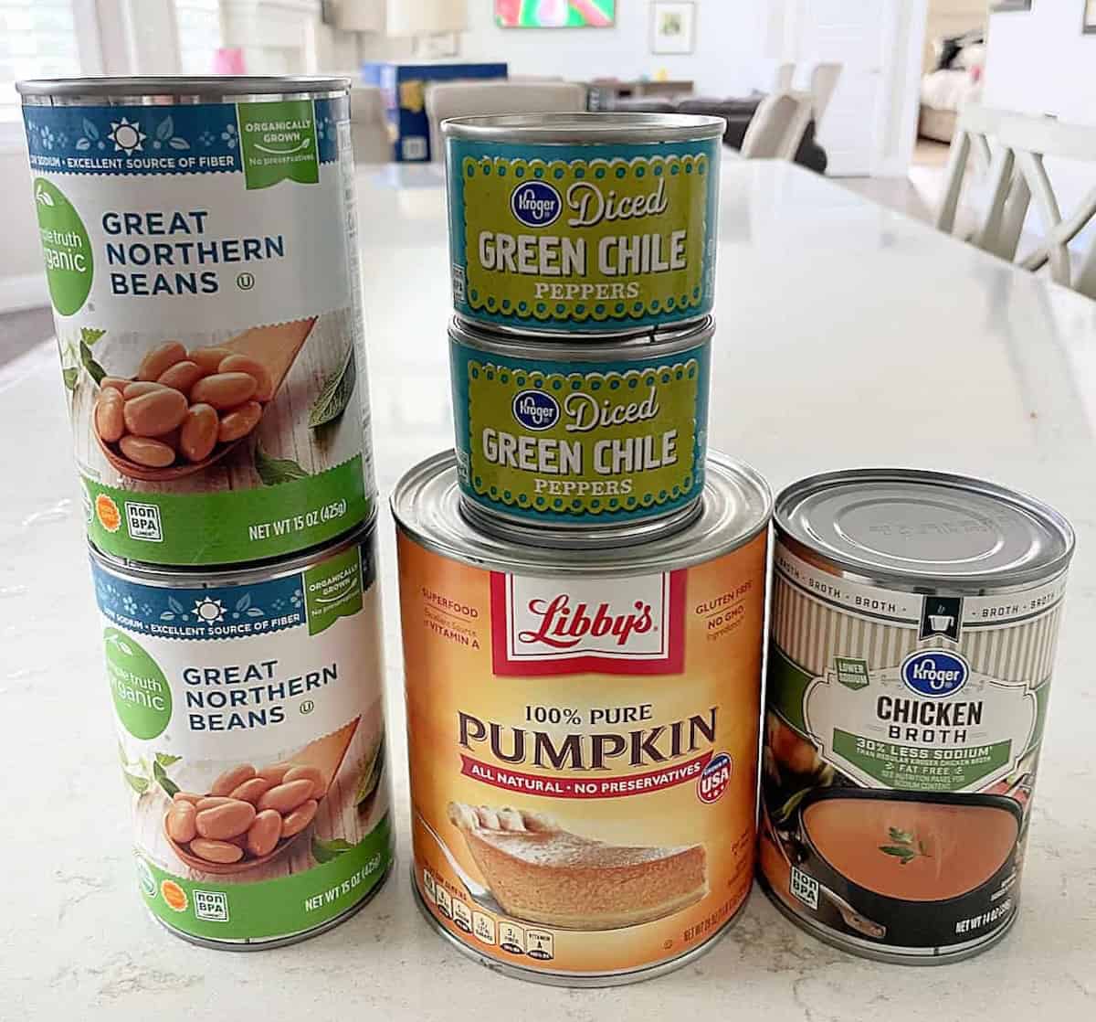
Prompt: Judging by the image, how wide do you think the small green chile can at pixel (582, 218) is? [centimetres]
Response: 6.9 centimeters

Prompt: I'm curious how long the metal can lid at pixel (664, 553) is. [centimetres]
Response: 10.3 centimeters

Prompt: Compute the depth of the metal can lid at pixel (664, 553) in camera coordinates. [centimetres]
Response: 48.8 centimeters

